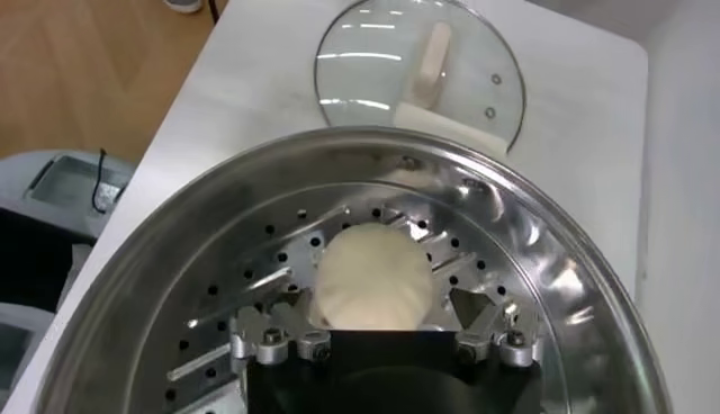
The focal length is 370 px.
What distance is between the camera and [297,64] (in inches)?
18.66

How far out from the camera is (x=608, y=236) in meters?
0.463

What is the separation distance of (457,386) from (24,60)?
5.496ft

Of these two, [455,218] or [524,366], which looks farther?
[455,218]

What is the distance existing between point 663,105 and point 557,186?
212 mm

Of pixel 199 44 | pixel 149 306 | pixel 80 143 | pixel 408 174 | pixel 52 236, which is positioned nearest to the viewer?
pixel 149 306

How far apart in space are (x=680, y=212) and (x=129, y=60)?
5.037 ft

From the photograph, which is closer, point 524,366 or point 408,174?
point 524,366

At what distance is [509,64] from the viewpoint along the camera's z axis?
51.4cm

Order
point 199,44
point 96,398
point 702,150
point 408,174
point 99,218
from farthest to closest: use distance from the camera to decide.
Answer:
point 199,44, point 99,218, point 702,150, point 408,174, point 96,398

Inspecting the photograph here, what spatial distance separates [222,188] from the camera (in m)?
0.197

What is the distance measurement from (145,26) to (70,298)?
1.297 metres

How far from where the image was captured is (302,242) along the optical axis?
0.857 feet

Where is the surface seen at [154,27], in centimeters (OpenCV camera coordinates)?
(-75.5, -65.1, 131.4)

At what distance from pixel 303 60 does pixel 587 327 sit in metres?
0.427

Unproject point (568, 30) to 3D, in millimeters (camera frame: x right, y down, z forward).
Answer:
(309, -268, 551)

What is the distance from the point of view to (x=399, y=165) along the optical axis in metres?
0.246

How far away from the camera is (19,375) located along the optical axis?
0.754 m

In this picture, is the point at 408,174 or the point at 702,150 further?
the point at 702,150

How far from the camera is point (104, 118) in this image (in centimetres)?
118.2

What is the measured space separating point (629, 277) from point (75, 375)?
1.769 ft

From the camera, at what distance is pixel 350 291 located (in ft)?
0.696

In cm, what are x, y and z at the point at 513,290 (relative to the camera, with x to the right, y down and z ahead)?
(10.6, 5.8, 26.1)
